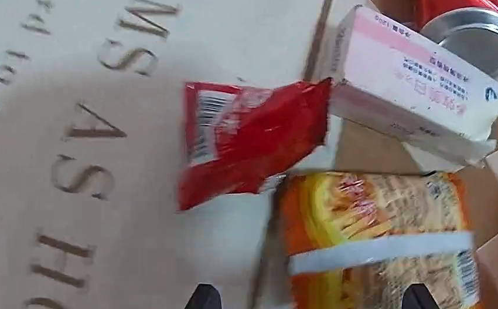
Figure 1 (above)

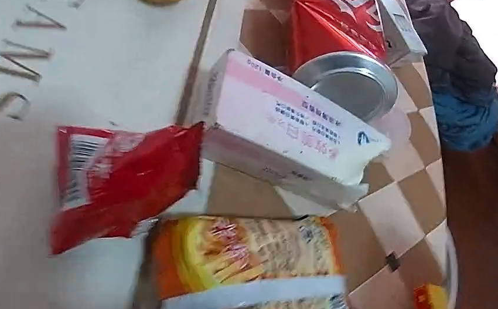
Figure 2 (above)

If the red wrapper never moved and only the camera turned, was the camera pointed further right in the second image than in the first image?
yes

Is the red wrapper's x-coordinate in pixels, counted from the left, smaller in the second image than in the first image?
yes

